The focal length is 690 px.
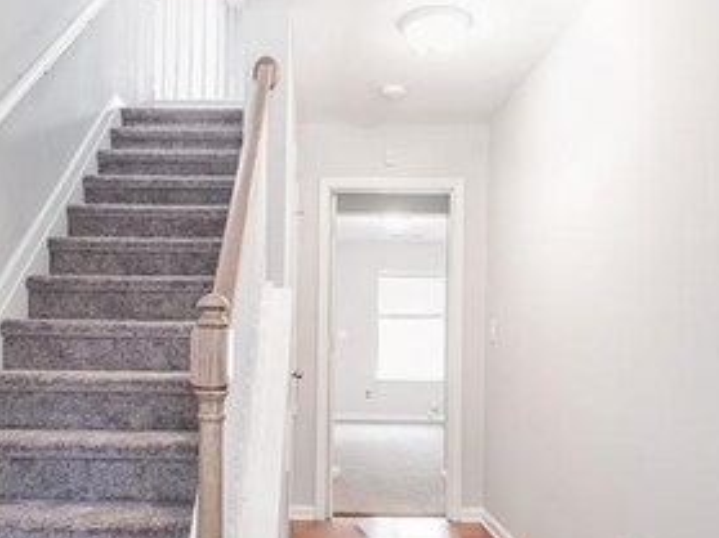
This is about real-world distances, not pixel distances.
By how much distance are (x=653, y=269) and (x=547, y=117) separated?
1361mm

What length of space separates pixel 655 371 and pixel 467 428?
2.25 meters

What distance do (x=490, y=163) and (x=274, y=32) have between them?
79.3 inches

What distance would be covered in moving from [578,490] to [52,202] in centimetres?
256

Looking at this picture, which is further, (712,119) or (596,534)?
(596,534)

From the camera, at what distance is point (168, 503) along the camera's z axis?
195 centimetres

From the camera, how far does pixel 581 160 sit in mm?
3121

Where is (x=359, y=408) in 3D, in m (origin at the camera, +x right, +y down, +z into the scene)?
(-0.04, 2.17, 10.47)

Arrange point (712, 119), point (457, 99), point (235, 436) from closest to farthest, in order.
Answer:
point (235, 436) → point (712, 119) → point (457, 99)

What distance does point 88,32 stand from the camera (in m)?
3.56

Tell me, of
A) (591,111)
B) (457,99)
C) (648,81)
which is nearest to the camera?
(648,81)

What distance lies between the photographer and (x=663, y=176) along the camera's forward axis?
2.37m

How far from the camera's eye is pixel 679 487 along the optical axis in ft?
6.96

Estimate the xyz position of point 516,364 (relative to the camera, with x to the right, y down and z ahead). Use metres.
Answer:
(0.84, 0.55, 3.90)

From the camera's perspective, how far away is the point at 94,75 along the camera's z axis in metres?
3.62

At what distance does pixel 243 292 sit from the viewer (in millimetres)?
1906

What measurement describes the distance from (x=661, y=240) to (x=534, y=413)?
1414 mm

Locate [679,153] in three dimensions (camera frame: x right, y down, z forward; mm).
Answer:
(938, -319, 2288)

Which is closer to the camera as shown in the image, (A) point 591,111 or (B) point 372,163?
(A) point 591,111

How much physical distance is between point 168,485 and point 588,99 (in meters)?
2.25

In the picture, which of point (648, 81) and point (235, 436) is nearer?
point (235, 436)

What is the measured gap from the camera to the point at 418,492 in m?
5.28

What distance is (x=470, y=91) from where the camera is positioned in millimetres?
4141
